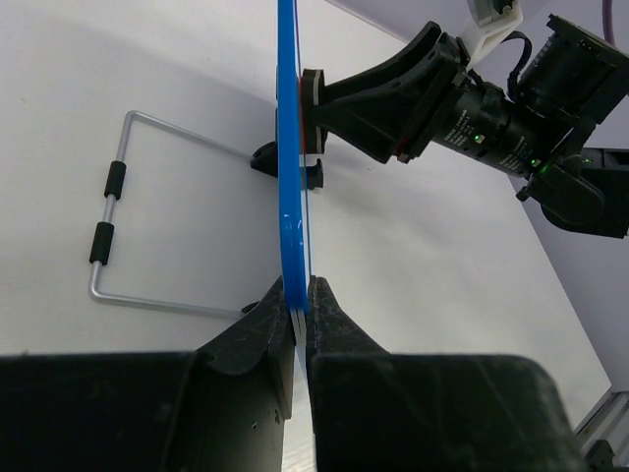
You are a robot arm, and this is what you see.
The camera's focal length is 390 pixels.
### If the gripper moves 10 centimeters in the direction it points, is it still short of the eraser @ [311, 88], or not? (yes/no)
Yes

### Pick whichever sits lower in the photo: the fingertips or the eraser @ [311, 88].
The fingertips

